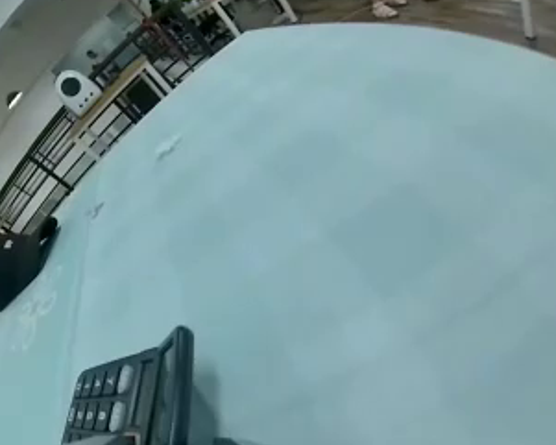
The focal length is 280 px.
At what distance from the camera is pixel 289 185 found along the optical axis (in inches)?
8.32

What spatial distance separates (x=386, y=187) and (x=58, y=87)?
2.81 meters

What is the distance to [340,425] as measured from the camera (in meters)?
0.10

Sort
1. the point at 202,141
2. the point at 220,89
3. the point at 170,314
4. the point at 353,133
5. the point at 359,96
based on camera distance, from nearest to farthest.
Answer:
the point at 170,314 → the point at 353,133 → the point at 359,96 → the point at 202,141 → the point at 220,89

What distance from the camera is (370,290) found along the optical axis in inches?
5.25

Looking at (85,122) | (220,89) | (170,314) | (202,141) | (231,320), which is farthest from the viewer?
(85,122)

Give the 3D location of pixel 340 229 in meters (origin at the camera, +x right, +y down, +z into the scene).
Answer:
(0.035, 0.004, 0.167)

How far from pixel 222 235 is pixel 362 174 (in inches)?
4.07

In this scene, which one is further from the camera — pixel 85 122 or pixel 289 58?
pixel 85 122

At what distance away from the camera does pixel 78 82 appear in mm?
1985

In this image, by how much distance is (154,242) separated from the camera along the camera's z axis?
0.25 metres

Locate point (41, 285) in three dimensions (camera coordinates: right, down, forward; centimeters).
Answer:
(-39.2, 8.8, 35.0)

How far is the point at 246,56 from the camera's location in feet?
1.59

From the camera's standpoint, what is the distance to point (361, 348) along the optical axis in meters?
0.12

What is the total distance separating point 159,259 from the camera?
0.743ft

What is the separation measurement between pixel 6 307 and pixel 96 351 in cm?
48.6

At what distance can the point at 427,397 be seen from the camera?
9.2 centimetres

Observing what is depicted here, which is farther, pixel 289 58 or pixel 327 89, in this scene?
pixel 289 58

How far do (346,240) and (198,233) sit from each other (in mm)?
118

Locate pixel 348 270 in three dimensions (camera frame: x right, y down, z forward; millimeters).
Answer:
(36, 23, 147)

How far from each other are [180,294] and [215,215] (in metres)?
0.07

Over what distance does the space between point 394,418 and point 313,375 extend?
0.125ft

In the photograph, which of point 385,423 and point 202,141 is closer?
point 385,423
